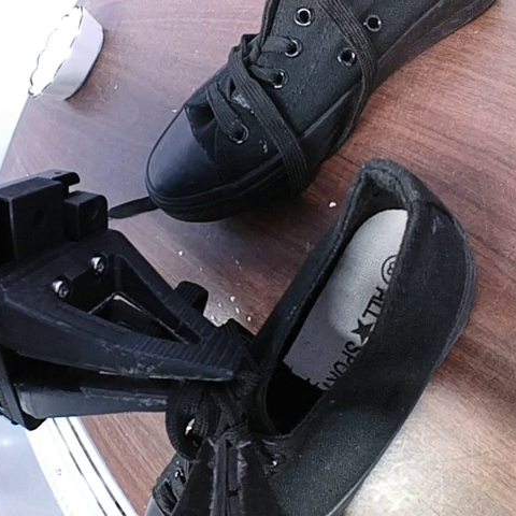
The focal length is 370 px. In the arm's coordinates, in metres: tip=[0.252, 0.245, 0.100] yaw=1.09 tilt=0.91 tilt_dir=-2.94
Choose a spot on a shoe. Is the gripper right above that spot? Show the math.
Shoe: at (317, 352)
Spot straight below the gripper: (279, 431)
Offset right in the picture ≈ 0.008 m
Offset up in the picture ≈ 0.027 m
Picture right, in the arm's axes = (cos(yaw), sin(yaw)) = (cos(1.09), sin(1.09)) = (0.462, 0.887)
Picture up, in the arm's axes = (-sin(yaw), cos(yaw)) = (-0.887, 0.462)
Move = offset right × picture right + offset up × picture up = 0.008 × (0.462, 0.887) + 0.027 × (-0.887, 0.462) = (-0.020, 0.020) m
New position = tip + move = (0.252, 0.245) + (-0.020, 0.020) = (0.232, 0.265) m
Length of the move = √((-0.020)² + 0.020²) = 0.028 m
Lined up (within 0.02 m)? 0.028 ≥ 0.02, so no
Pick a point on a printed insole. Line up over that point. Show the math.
Printed insole: at (339, 325)
Spot straight below the gripper: (279, 431)
Offset right in the picture ≈ 0.017 m
Offset up in the picture ≈ 0.036 m
Picture right, in the arm's axes = (cos(yaw), sin(yaw)) = (cos(1.09), sin(1.09)) = (0.462, 0.887)
Picture up, in the arm's axes = (-sin(yaw), cos(yaw)) = (-0.887, 0.462)
Move = offset right × picture right + offset up × picture up = 0.017 × (0.462, 0.887) + 0.036 × (-0.887, 0.462) = (-0.024, 0.032) m
New position = tip + move = (0.252, 0.245) + (-0.024, 0.032) = (0.228, 0.277) m
Length of the move = √((-0.024)² + 0.032²) = 0.040 m
Lined up before moving (within 0.02 m)? 0.040 ≥ 0.02, so no
